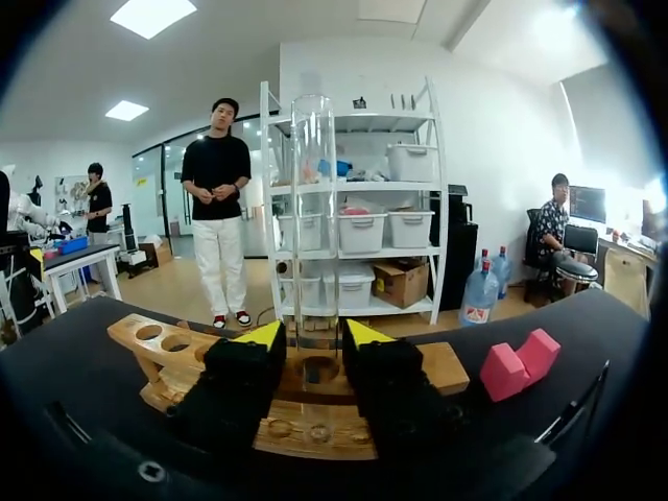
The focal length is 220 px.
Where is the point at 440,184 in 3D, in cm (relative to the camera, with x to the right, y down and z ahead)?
(75.4, -36.9, 120.2)

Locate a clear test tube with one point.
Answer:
(313,209)

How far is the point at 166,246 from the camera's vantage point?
3365mm

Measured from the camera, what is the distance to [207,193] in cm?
136.0

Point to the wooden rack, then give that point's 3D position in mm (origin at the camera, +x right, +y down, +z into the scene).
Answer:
(158, 338), at (-108, 64, 107)

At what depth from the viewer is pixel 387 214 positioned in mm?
1277

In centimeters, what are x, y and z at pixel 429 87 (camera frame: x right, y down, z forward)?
(71.4, -102.2, 104.5)

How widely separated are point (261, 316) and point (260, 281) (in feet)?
2.686

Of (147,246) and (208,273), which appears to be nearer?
(208,273)

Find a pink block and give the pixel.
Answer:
[520, 366]

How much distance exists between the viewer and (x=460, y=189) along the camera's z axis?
1.527m

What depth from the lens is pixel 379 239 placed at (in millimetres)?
1289

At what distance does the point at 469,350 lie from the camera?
18.6cm

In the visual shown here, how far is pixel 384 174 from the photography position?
1712 mm

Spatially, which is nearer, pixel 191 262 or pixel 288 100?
pixel 288 100

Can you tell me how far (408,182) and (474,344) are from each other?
1214 millimetres

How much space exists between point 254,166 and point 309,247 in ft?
11.509

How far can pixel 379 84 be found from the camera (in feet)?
4.945

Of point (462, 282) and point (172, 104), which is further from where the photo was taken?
point (172, 104)

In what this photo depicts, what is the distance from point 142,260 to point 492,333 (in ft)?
13.328
